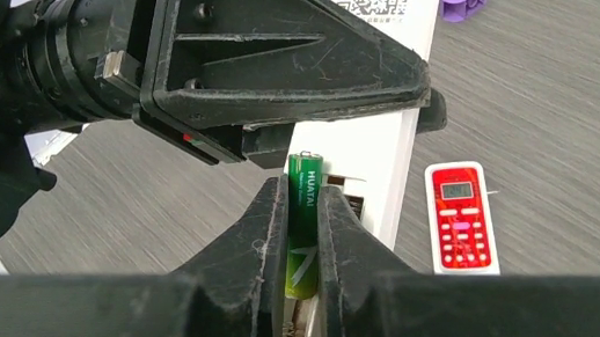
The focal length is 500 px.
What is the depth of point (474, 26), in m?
0.58
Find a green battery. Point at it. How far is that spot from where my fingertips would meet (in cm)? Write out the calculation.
Where the fingertips would meet: pixel (302, 195), depth ≈ 14.9 cm
Green battery: pixel (305, 168), depth ≈ 14.1 cm
Ahead = object depth − fingertip depth = 14.1 − 14.9 = -0.8 cm
Right of the fingertips ≈ 0.1 cm
Down from the fingertips ≈ -0.8 cm
Straight-line distance = √(ahead² + right² + down²) = √((-0.8)² + 0.1² + (-0.8)²) = 1.1 cm
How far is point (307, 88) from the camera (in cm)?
15.5
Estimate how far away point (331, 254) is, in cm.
9.0
